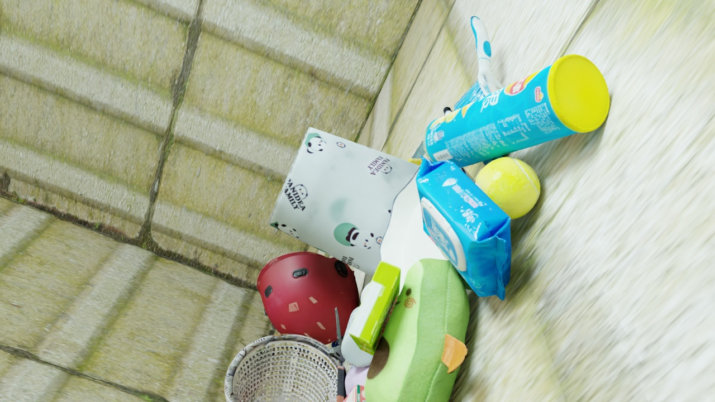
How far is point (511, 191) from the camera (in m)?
0.50
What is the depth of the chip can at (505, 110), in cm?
54.7
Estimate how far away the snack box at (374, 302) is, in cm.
59.6
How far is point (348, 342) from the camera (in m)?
0.82
